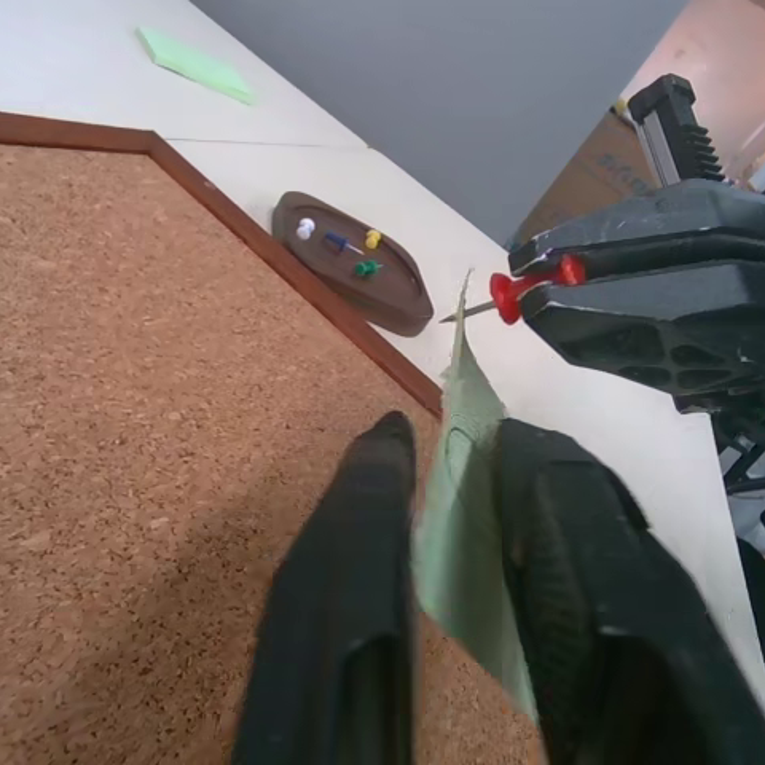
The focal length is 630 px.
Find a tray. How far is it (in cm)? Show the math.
Location: (404, 302)
Opposite edges: (282, 198), (429, 321)
Span in pixels = √((429 - 282)² + (321 - 198)²) = 192 px
Real span ≈ 10.4 cm
Distance from the camera = focal length × real span / span in pixels = 630 × 10.4 / 192 = 34.1 cm
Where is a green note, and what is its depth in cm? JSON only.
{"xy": [467, 528], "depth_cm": 8.3}
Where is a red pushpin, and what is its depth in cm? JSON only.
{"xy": [504, 298], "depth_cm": 9.1}
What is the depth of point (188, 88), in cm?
43.1
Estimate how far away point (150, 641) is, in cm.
12.1
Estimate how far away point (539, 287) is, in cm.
8.8
